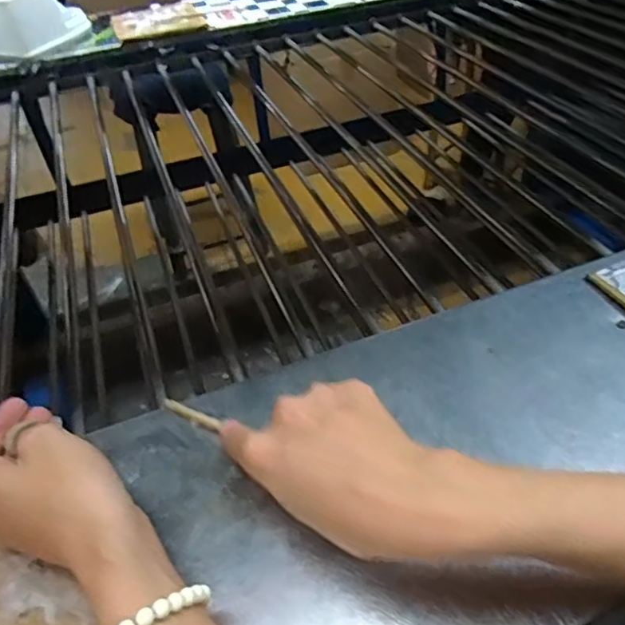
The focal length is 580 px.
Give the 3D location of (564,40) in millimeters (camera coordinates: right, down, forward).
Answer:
(491, -529, 1084)

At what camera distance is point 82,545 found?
27.8 centimetres

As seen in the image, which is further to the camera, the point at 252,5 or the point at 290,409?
the point at 252,5

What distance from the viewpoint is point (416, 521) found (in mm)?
256

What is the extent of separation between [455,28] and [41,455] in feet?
3.97

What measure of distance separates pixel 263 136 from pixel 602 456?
3.743 ft

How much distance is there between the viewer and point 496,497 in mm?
251

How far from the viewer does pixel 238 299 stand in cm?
153.5

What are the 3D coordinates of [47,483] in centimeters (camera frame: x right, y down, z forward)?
(-12.7, 8.2, 29.4)

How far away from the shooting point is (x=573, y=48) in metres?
1.05

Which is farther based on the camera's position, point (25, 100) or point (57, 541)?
point (25, 100)

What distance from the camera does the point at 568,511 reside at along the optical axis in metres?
0.25

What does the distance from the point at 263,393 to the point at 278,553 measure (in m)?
0.12

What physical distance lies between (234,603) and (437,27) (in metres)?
1.23

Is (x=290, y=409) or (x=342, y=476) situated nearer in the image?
(x=342, y=476)

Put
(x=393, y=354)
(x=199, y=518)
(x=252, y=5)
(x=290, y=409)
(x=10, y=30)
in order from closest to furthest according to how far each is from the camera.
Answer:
(x=290, y=409)
(x=199, y=518)
(x=393, y=354)
(x=10, y=30)
(x=252, y=5)

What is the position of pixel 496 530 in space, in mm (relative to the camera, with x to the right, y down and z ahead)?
(79, 93, 244)

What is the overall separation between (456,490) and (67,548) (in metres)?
0.18

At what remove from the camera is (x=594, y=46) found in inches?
41.39

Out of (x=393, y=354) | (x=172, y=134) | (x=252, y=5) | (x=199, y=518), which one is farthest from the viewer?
(x=172, y=134)

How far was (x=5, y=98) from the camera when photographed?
43.06 inches

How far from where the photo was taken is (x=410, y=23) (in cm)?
123.4

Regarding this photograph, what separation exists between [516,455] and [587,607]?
0.10 meters
